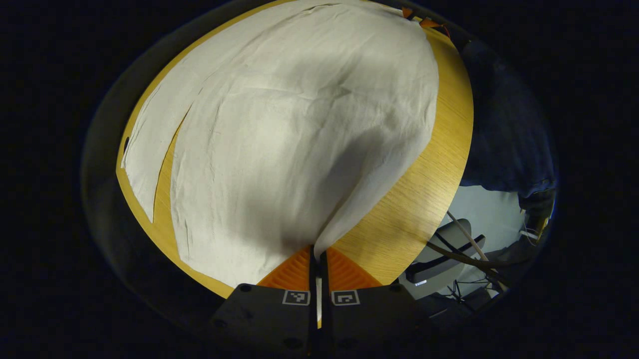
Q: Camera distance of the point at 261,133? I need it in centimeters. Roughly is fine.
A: Roughly 14 centimeters.
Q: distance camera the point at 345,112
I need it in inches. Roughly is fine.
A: Roughly 5 inches.
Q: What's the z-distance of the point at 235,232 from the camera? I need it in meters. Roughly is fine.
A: Roughly 0.15 meters.
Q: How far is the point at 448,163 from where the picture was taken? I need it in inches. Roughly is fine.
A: Roughly 5 inches.
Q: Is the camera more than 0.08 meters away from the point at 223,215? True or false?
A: True.
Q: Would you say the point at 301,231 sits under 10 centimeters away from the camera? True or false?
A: False.
